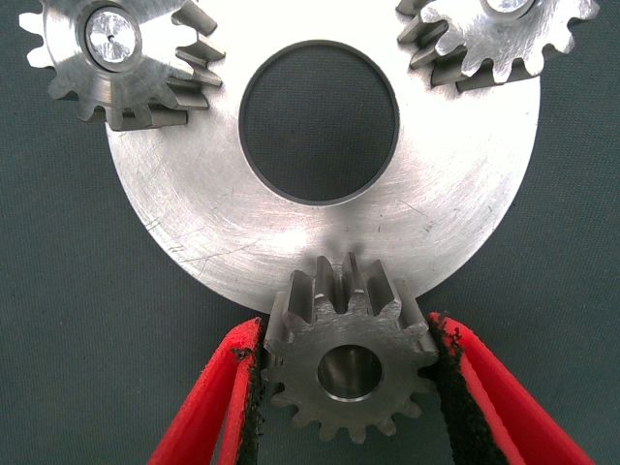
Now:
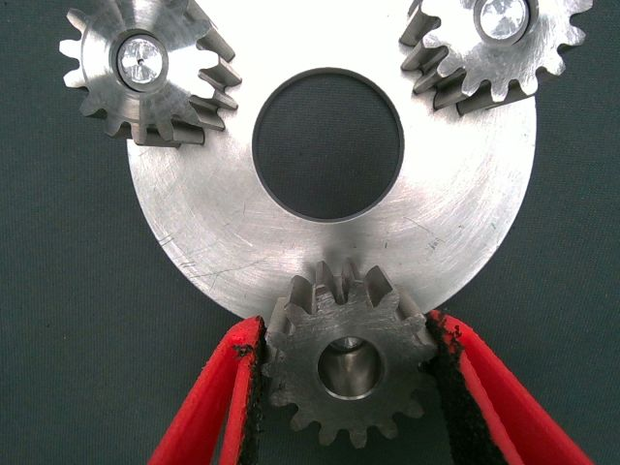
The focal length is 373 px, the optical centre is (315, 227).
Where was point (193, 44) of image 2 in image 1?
[167, 17]
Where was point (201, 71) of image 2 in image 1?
[178, 49]
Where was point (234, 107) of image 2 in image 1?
[218, 84]
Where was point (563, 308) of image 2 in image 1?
[560, 286]
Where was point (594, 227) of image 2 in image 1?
[596, 204]
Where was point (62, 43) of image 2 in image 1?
[22, 16]
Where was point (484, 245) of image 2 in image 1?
[480, 228]
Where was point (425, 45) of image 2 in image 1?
[424, 19]
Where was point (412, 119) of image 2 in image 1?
[408, 97]
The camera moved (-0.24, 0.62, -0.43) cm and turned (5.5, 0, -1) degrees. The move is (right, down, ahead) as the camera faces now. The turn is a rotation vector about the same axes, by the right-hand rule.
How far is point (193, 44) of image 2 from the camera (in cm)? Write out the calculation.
Same point in image 1: (167, 17)
Lens distortion: small
Corrected for the turn = (167, 17) rotated by (-5.5, 0, 1) degrees = (177, 59)
Disparity in x = 177 − 193 = -16 px
Pixels from centre = 177 − 315 = -138 px
Depth = (focal length × move right − pixels from centre × move ahead) / disparity = (373 × (-0.24) − (-138) × (-0.43)) / (-16) = (-89.52 − 59.34) / (-16) = -148.86 / (-16) = 9.3 cm
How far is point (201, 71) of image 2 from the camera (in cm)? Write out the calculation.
Same point in image 1: (178, 49)
Lens distortion: small
Corrected for the turn = (178, 49) rotated by (-5.5, 0, 1) degrees = (186, 89)
Disparity in y = 89 − 71 = 18 px
Pixels from centre = 89 − 227 = -138 px
Depth = (focal length × move down − pixels from centre × move ahead) / disparity = (373 × 0.62 − (-138) × (-0.43)) / 18 = (231.26 − 59.34) / 18 = 171.92 / 18 = 9.6 cm
